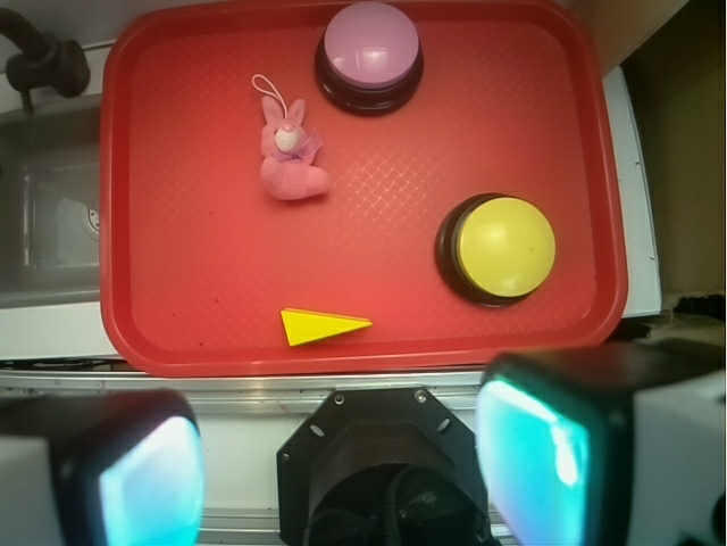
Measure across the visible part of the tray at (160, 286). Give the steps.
True size ≈ 42.4 cm
Edges: (100, 193), (614, 173)
Apparent size = √((614 − 100)² + (193 − 173)²) = 514 px
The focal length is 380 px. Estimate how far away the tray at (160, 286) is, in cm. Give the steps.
Distance = focal length × true size ÷ apparent size = 380 × 42.4 ÷ 514 = 31.3 cm
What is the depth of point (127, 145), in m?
0.304
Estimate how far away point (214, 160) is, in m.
0.305
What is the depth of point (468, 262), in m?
0.271
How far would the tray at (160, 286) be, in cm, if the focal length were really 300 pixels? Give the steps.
Distance = focal length × true size ÷ apparent size = 300 × 42.4 ÷ 514 = 24.7 cm
